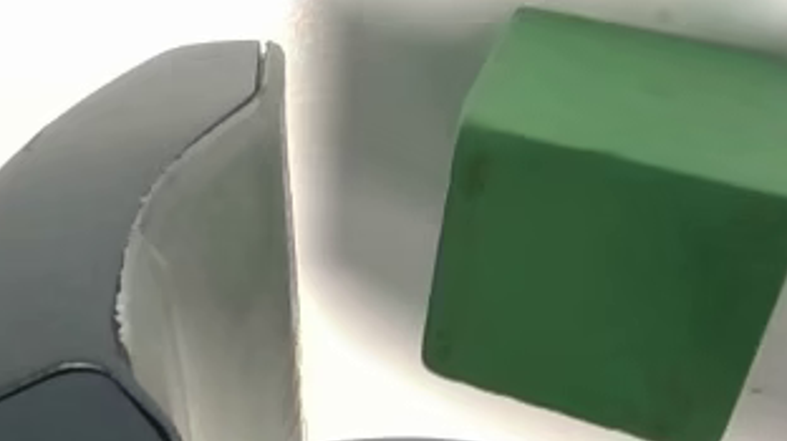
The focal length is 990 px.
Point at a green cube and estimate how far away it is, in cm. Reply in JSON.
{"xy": [631, 167], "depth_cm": 11.2}
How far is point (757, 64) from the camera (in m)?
0.130
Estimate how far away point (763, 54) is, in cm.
13.3
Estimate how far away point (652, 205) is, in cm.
11.3
